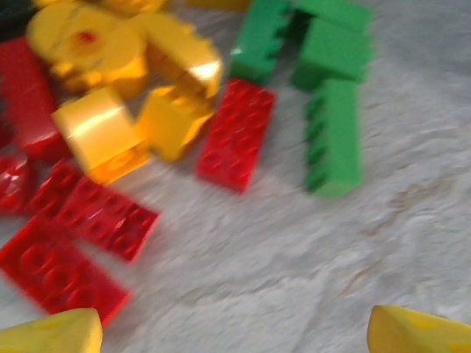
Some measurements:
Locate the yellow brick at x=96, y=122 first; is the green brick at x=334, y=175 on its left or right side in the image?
right
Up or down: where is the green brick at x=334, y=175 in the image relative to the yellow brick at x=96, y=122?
down
